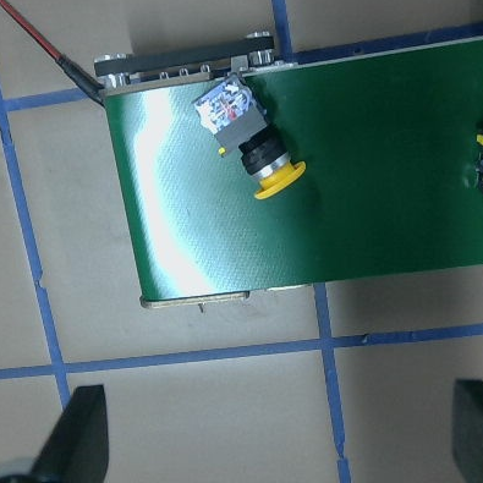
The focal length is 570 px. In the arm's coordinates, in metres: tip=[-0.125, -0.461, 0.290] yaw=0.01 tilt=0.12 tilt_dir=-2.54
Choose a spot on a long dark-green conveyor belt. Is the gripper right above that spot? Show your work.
Long dark-green conveyor belt: at (387, 201)
Going straight down, the gripper lands at: (283, 215)
Gap right in the image ≈ 0.068 m
Gap up in the image ≈ 0.010 m
Image right, in the arm's axes = (cos(yaw), sin(yaw)) = (cos(0.01), sin(0.01)) = (1.000, 0.010)
Image up, in the arm's axes = (-sin(yaw), cos(yaw)) = (-0.010, 1.000)
Move = gap right × image right + gap up × image up = 0.068 × (1.000, 0.010) + 0.010 × (-0.010, 1.000) = (0.068, 0.011) m
New position = tip + move = (-0.125, -0.461) + (0.068, 0.011) = (-0.057, -0.450) m
Distance to move = √(0.068² + 0.011²) = 0.069 m
Lined up (within 0.02 m)? 0.069 ≥ 0.02, so no
